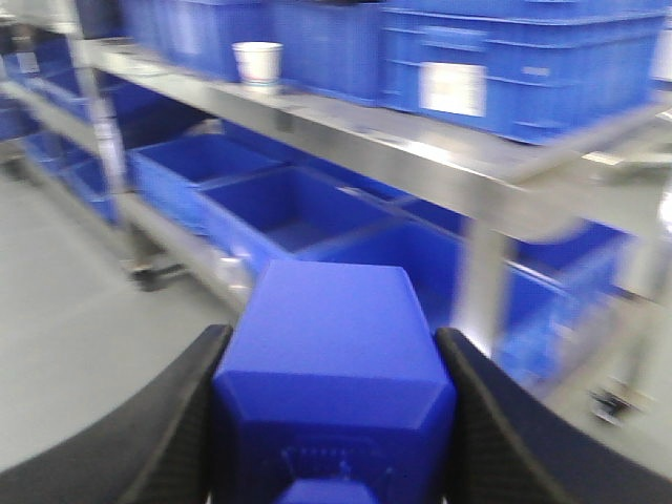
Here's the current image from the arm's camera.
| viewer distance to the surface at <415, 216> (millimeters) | 1332 |
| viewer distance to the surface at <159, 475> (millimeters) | 68 |
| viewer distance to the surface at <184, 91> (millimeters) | 1183 |
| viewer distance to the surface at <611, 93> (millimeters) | 789 |
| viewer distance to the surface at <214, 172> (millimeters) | 1988 |
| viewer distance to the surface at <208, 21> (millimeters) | 1080 |
